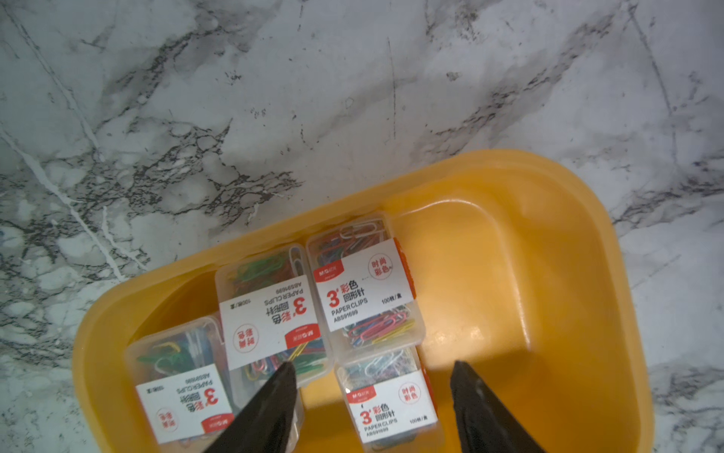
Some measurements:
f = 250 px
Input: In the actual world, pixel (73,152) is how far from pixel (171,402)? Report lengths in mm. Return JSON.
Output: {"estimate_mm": 160}
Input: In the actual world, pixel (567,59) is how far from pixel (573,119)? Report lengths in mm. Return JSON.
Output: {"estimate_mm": 30}
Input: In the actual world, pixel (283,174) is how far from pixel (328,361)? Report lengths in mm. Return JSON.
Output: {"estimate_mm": 104}
